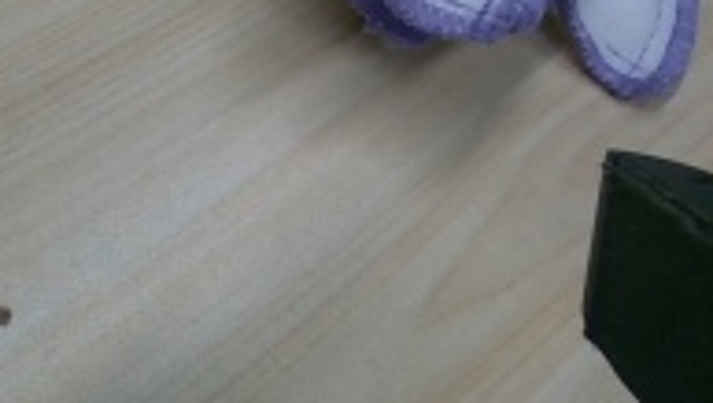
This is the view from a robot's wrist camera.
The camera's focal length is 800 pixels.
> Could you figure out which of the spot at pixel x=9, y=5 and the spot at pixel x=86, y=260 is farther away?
spot at pixel x=9, y=5
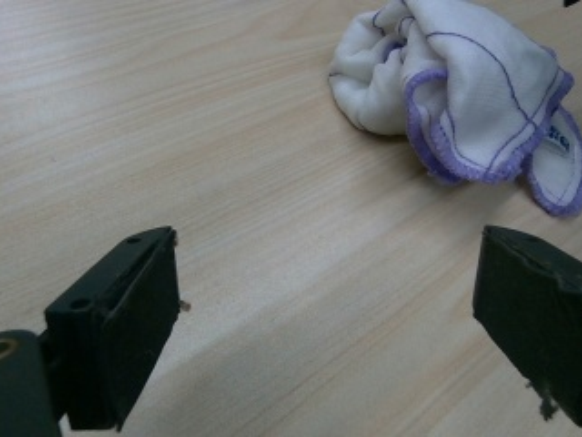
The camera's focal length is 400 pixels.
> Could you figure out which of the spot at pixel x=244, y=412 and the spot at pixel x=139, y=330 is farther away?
spot at pixel x=244, y=412
